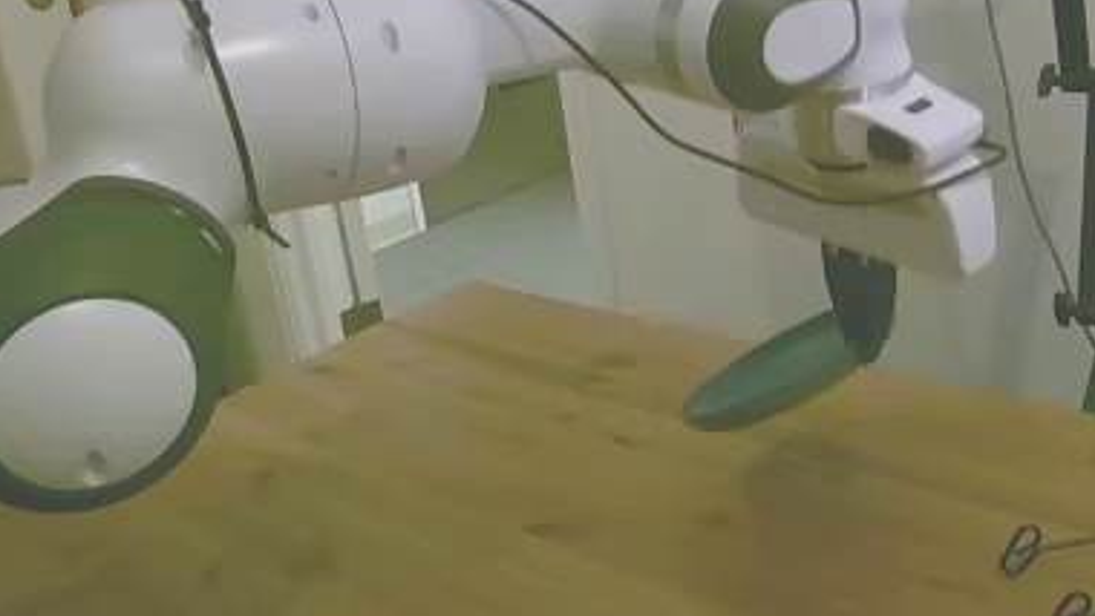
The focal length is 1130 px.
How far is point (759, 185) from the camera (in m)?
0.823
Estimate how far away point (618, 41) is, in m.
0.699
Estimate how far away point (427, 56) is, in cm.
50.5
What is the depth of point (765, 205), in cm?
82.6
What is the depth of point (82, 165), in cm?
44.0
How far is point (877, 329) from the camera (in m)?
0.806
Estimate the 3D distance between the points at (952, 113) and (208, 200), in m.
0.448
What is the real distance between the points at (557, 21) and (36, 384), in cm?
38.2
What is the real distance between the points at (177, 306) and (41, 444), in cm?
6.1
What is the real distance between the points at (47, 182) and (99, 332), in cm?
9.1
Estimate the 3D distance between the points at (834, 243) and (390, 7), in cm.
40.5
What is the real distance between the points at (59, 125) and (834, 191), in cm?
48.3
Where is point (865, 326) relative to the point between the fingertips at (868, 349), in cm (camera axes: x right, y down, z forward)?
-0.7, -2.0, -2.3
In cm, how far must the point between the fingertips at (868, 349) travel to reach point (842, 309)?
3.9
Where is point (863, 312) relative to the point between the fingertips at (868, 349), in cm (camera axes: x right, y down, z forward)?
-0.9, -3.1, -2.6
